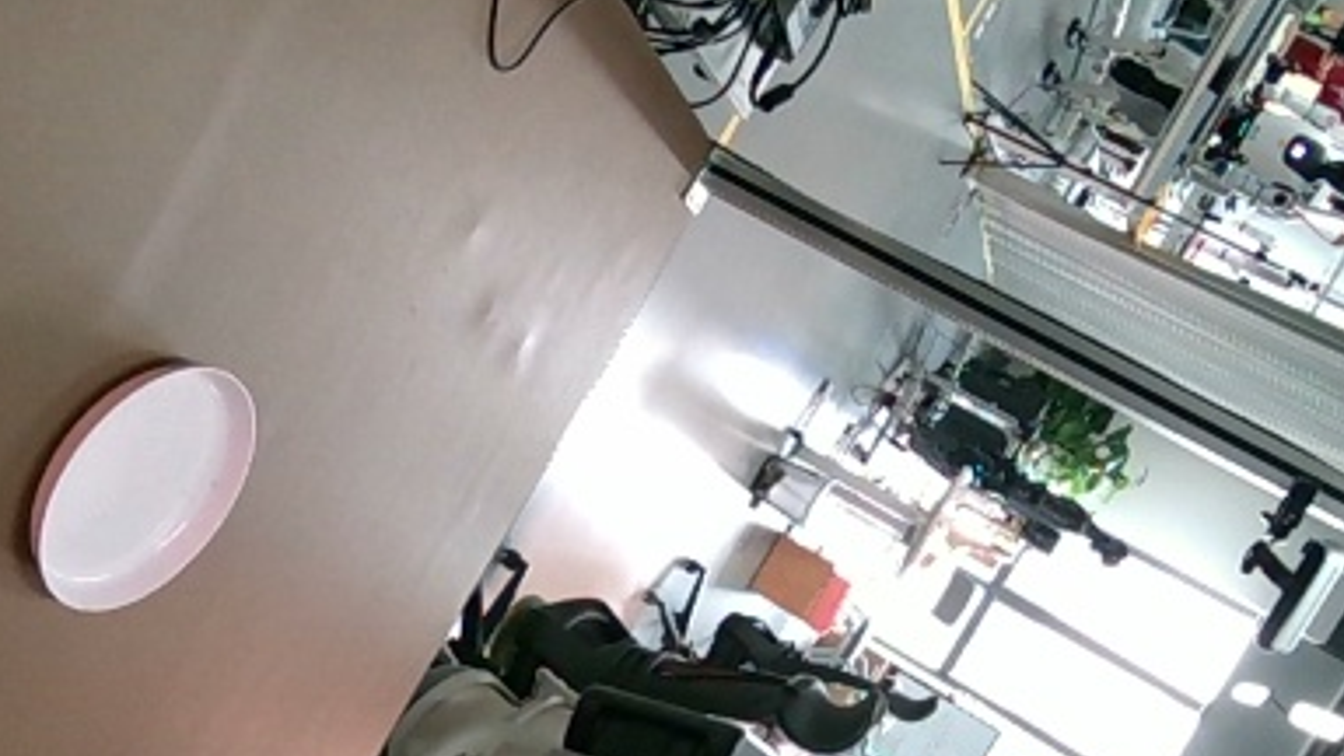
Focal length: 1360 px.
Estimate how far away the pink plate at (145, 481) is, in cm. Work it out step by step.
Actual span ≈ 17.9 cm
Opposite edges: (46, 580), (239, 387)
Apparent span = √((239 − 46)² + (580 − 387)²) = 273 px
Depth = focal length × actual span / apparent span = 1360 × 17.9 / 273 = 89.2 cm
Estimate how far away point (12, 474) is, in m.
0.802
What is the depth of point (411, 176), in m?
1.007
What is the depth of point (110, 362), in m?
0.826
